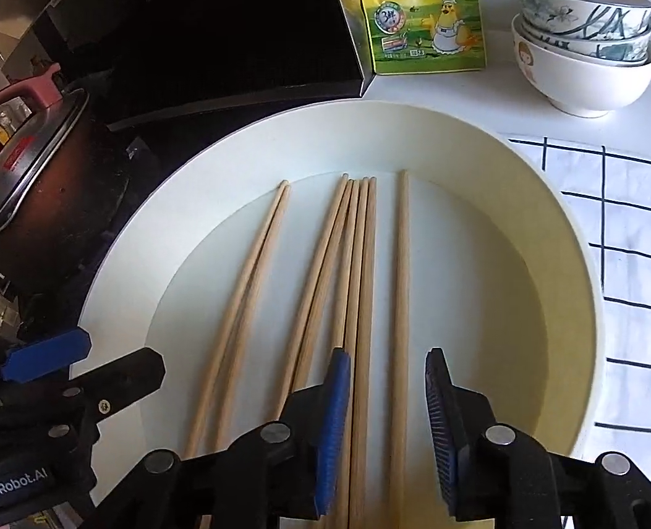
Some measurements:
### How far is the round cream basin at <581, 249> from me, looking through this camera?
127 mm.

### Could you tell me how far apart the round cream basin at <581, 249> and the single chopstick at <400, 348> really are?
101 mm.

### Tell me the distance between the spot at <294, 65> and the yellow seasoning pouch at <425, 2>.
158 mm.

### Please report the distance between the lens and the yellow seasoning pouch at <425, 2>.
316 mm.

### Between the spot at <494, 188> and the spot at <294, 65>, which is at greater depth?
The spot at <294, 65>.

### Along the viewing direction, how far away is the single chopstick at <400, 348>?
188 mm.

